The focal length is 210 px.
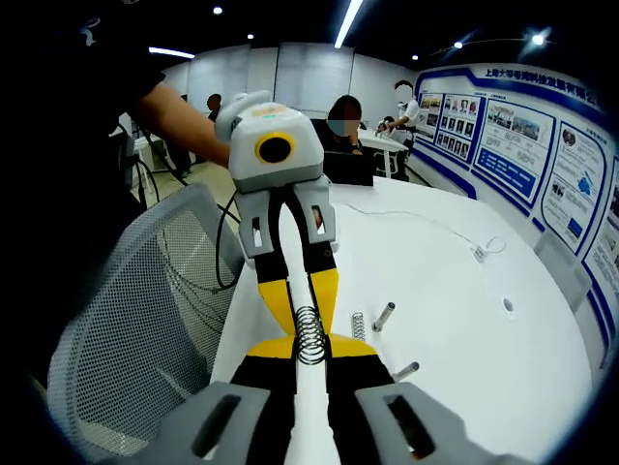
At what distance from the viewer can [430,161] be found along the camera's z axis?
318.9 centimetres

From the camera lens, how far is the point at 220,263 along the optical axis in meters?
0.336

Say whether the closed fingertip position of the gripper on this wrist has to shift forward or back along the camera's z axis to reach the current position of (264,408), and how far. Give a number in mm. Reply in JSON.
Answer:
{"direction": "back", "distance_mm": 80}

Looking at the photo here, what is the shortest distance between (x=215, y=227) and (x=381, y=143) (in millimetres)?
2136

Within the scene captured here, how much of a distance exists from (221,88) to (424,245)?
5.153 metres

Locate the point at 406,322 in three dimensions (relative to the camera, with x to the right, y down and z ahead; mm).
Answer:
(150, 131, 284)

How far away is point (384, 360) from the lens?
0.232 metres

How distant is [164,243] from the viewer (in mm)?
230

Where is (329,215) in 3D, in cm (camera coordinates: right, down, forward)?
(1.3, -2.0, 16.2)

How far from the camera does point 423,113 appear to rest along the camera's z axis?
10.534ft

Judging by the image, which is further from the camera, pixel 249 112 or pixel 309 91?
pixel 309 91

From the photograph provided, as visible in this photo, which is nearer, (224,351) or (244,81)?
(224,351)

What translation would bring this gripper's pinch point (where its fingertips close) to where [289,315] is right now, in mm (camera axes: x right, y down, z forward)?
(-21, -8, 13)

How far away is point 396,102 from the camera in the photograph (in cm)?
360.9

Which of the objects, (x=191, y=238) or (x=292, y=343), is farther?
(x=191, y=238)

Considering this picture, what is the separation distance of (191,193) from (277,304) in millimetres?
240

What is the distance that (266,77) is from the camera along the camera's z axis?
10.964ft

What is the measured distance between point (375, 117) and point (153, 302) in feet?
16.248

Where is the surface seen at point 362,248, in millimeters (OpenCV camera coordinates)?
(104, 17, 425)

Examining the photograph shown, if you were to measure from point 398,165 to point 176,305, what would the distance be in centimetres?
275.0

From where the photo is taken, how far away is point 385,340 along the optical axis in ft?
0.846

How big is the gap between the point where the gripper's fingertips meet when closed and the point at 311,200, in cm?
10.4

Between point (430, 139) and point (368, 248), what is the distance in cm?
394.7

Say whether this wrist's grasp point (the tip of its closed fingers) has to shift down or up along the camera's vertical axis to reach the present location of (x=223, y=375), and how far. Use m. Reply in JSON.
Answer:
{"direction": "down", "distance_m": 0.105}

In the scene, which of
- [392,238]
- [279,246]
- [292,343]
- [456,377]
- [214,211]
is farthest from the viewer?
[392,238]

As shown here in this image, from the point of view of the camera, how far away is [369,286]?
342 millimetres

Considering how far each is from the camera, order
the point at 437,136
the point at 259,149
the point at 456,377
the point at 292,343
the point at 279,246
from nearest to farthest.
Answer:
the point at 292,343 < the point at 259,149 < the point at 279,246 < the point at 456,377 < the point at 437,136
